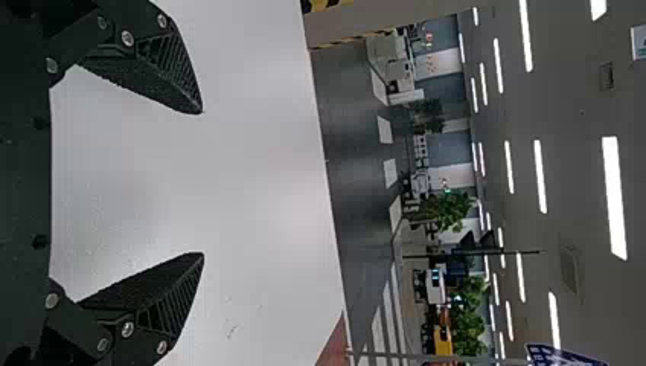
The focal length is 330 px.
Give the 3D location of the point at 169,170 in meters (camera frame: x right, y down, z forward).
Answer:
(-0.129, -0.009, 0.268)

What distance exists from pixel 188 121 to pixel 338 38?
8.772 feet

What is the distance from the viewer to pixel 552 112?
4774mm

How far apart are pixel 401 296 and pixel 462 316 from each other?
12.147ft

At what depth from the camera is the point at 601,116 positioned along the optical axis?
3435 millimetres

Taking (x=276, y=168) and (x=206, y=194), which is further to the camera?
(x=276, y=168)

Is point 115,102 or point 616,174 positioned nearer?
point 115,102

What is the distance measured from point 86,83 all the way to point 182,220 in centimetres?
12.0

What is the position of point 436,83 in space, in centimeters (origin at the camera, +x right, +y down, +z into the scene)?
(313.4, -284.3, 952.6)

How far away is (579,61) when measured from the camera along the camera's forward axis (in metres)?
3.748

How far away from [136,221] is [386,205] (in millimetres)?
6256

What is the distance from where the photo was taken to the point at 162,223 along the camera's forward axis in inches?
10.06

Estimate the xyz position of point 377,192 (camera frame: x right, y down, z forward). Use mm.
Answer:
(829, 191, 5597)

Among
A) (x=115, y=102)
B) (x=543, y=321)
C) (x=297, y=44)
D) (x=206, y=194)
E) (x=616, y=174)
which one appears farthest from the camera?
(x=543, y=321)

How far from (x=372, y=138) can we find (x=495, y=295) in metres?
6.532

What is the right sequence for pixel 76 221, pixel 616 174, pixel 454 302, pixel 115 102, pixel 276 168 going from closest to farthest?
1. pixel 76 221
2. pixel 115 102
3. pixel 276 168
4. pixel 616 174
5. pixel 454 302

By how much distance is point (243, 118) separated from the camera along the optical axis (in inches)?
14.56

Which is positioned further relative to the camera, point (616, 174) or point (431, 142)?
point (431, 142)

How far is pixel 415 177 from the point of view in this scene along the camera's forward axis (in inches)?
369.82

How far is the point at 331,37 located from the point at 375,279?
10.975ft

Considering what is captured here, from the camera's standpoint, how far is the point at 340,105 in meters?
4.021

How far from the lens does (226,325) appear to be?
0.312m

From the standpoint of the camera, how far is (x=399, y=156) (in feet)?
31.030
